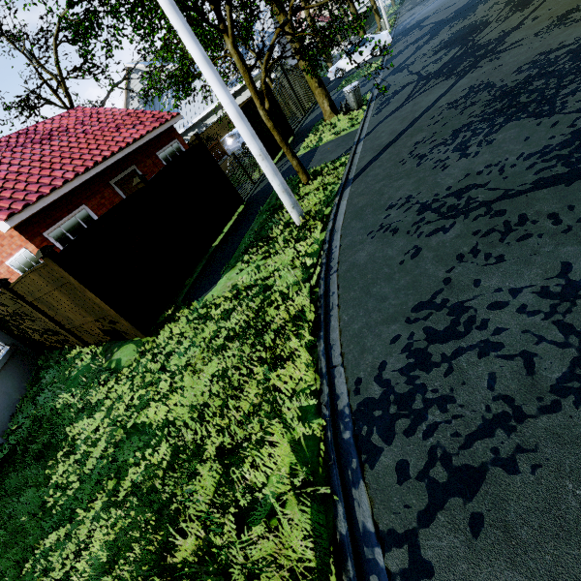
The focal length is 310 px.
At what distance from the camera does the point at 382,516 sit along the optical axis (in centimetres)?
243

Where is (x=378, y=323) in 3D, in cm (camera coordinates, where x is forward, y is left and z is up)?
(387, -110, -42)

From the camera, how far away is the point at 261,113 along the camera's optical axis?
8000 mm

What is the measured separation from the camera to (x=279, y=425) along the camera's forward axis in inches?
140

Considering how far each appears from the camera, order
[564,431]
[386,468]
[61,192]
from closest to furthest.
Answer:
[564,431] < [386,468] < [61,192]

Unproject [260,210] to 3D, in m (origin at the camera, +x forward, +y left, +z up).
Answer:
(9.63, 0.91, 2.47)

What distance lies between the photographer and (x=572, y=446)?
2107 mm

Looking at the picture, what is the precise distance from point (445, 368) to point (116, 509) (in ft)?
14.6

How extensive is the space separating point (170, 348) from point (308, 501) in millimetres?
4367

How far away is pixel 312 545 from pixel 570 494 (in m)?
1.82

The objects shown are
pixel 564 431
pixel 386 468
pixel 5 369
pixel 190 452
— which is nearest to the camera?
pixel 564 431

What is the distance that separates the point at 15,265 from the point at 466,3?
26.1 meters

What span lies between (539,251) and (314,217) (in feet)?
15.1

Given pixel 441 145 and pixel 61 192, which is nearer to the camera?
pixel 441 145

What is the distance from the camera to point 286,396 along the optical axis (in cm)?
388

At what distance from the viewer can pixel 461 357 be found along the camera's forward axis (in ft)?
9.78

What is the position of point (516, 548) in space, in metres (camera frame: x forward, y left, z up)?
(1.92, -1.41, -1.61)

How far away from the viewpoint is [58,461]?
5471 mm

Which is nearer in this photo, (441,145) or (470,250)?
(470,250)

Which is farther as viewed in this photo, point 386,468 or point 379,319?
point 379,319

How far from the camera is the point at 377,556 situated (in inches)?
89.6

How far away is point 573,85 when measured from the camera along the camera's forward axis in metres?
5.37

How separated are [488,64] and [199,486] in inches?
459
